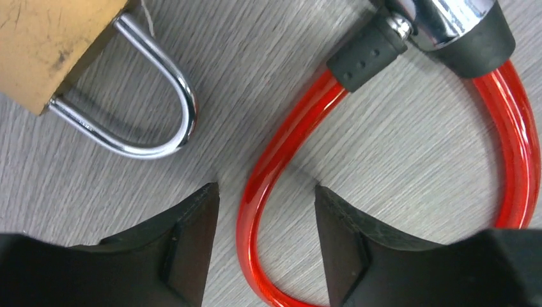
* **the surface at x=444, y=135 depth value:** 13 cm.
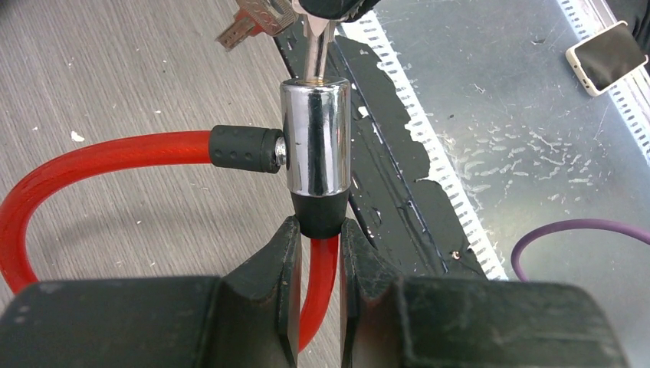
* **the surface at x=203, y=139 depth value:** 12 cm.
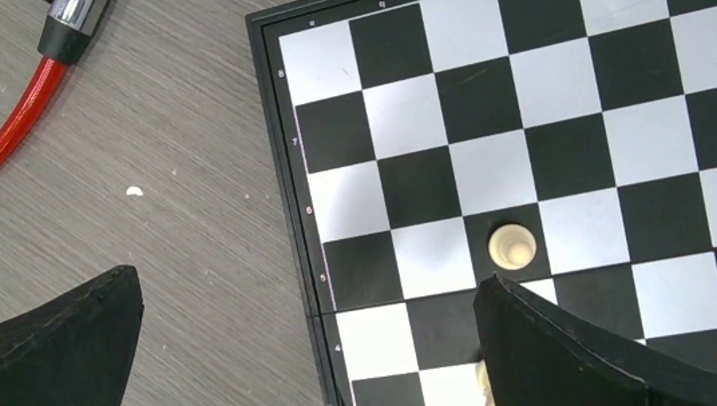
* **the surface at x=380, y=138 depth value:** 29 cm.
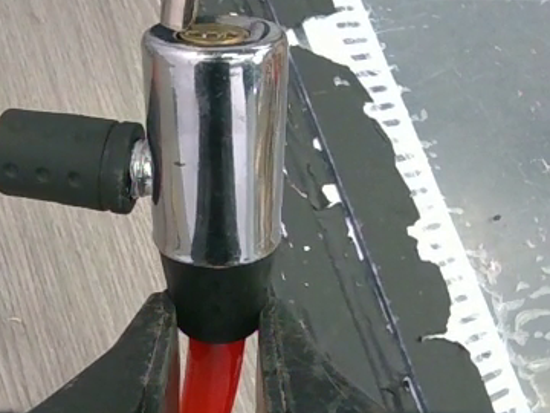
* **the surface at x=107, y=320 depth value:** 29 cm.
